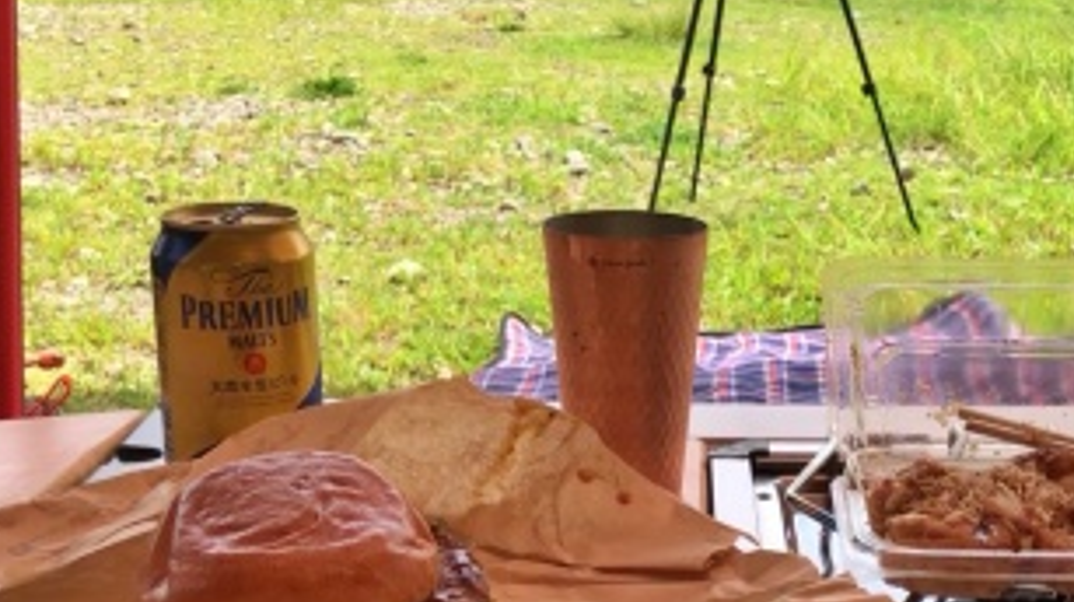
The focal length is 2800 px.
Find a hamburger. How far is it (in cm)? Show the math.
Position in the image: (306, 586)
Edges: (141, 575), (488, 600)
Apparent span = √((488 - 141)² + (600 - 575)²) = 348 px
True span ≈ 11.4 cm
Depth = focal length × true span / apparent span = 2800 × 11.4 / 348 = 91.7 cm
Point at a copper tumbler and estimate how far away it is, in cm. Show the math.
Position in the image: (627, 330)
Edges: (613, 211), (648, 477)
Apparent span = √((648 - 613)² + (477 - 211)²) = 268 px
True span ≈ 10.3 cm
Depth = focal length × true span / apparent span = 2800 × 10.3 / 268 = 107.6 cm
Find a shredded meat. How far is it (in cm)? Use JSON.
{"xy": [1058, 512], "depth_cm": 99.3}
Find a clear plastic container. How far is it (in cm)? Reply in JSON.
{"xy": [1040, 386], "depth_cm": 117.6}
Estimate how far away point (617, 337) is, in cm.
108.0
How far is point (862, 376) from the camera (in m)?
1.136
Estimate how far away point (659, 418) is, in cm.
109.6
